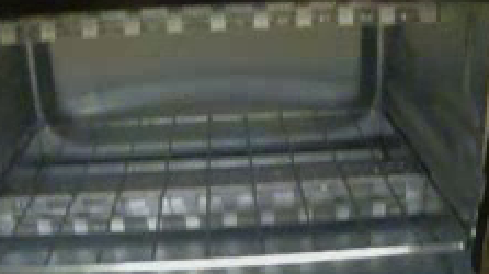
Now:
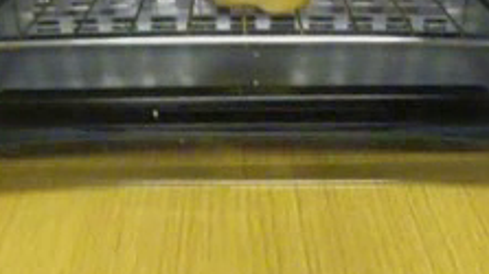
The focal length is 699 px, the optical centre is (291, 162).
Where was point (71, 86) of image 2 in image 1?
out of view
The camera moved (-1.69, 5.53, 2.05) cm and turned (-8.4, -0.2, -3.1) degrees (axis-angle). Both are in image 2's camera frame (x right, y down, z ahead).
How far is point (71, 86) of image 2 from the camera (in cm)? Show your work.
In image 1: out of view, so can't triangulate
Depth by eye ≈ 29.1 cm
